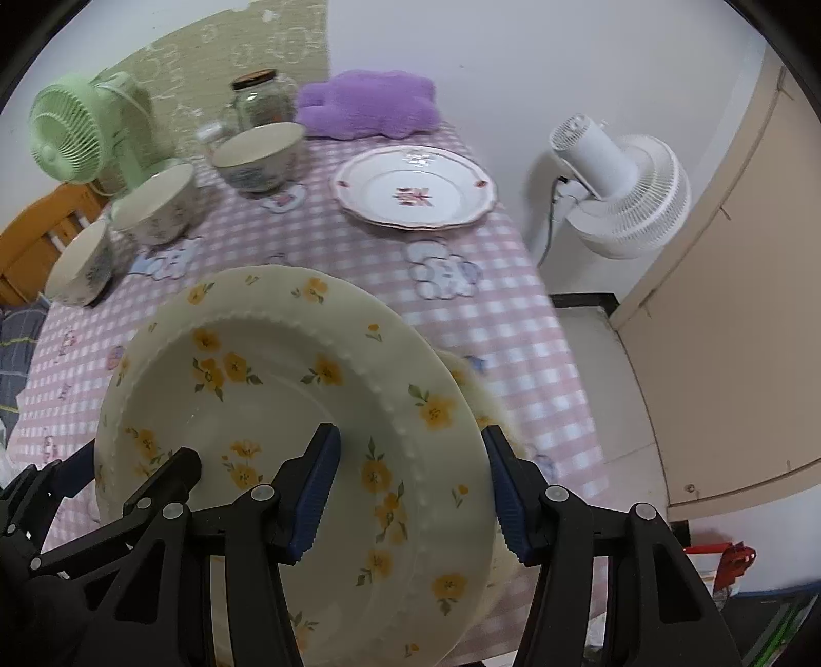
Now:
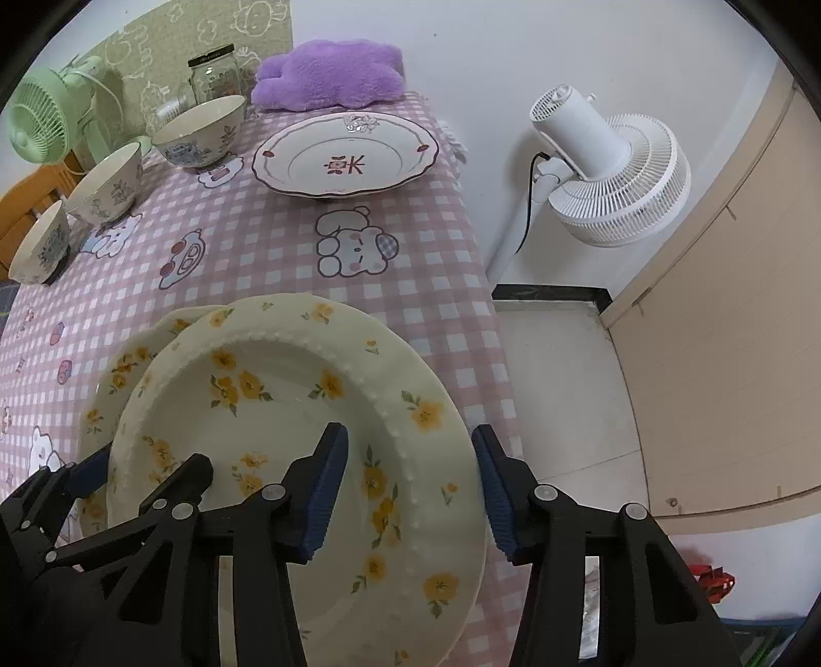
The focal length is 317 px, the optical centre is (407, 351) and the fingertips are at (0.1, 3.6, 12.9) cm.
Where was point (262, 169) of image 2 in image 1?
[344, 199]
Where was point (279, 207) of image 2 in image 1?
[361, 234]
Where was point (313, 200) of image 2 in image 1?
[397, 230]
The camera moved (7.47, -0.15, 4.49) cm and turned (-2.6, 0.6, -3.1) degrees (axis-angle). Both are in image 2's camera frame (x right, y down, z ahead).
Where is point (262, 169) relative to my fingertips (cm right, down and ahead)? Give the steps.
Same point in image 1: (344, 199)
Lens distortion: too large to triangulate
Estimated depth: about 22.7 cm
Right of the camera: about -13.0 cm
Down from the camera: about -16.3 cm
Offset = (right, down, depth) - fingertips = (-13.0, -16.3, 22.7) - (0.1, 3.6, 12.9) = (-13.1, -19.9, 9.8) cm
Between the fingers? no
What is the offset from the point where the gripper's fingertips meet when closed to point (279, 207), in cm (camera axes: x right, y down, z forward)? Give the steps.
Same point in image 1: (361, 234)
Lens distortion: too large to triangulate
Estimated depth: about 24.8 cm
Right of the camera: about -11.6 cm
Down from the camera: about -13.1 cm
Offset = (right, down, depth) - fingertips = (-11.6, -13.1, 24.8) - (0.1, 3.6, 12.9) = (-11.7, -16.7, 11.9) cm
Between the fingers? no
